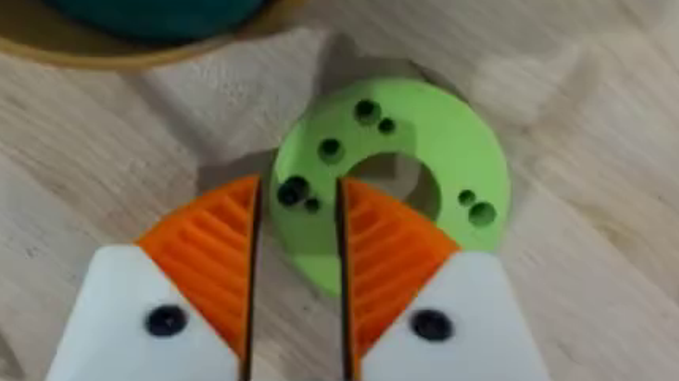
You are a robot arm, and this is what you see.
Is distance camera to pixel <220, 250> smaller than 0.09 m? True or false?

false

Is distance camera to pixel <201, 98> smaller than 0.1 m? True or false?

false

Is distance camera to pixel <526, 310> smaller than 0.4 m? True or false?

true

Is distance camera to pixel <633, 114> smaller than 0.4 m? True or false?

true

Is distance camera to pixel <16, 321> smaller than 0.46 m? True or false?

true

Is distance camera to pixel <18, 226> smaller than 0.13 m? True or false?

false

